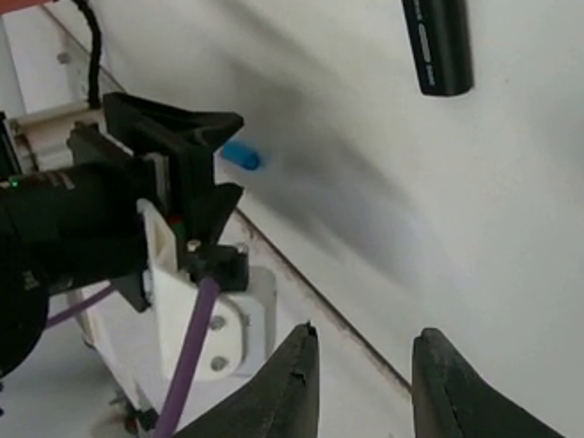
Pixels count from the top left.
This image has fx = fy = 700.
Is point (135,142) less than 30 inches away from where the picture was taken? Yes
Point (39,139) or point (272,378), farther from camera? Point (39,139)
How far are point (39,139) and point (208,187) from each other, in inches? Roughly 13.2 inches
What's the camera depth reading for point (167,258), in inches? Roughly 11.2 inches
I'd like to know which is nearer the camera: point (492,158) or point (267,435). Point (267,435)
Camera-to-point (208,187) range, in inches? Roughly 12.3 inches
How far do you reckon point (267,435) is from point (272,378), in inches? Roughly 1.0 inches
